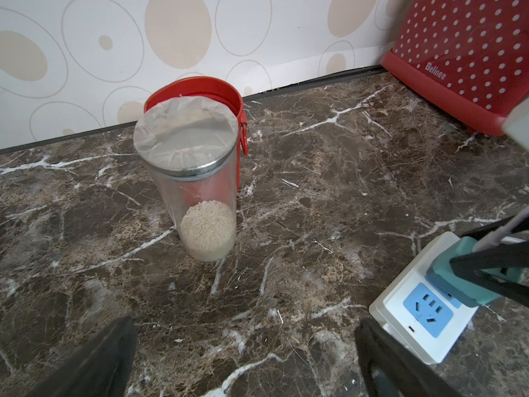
(1) What horizontal direction, left or right, takes the rice jar at (186, 132) to the teal charger plug at (462, 289) in this picture?
Solution: Right
(2) In this image, which way should the gripper move vertically to get farther from the rice jar at (186, 132)? Answer up or down.
Solution: Down
(3) Which direction on screen, down or up, brings the teal charger plug at (462, 289) to the rice jar at (186, 132)?
Solution: Up
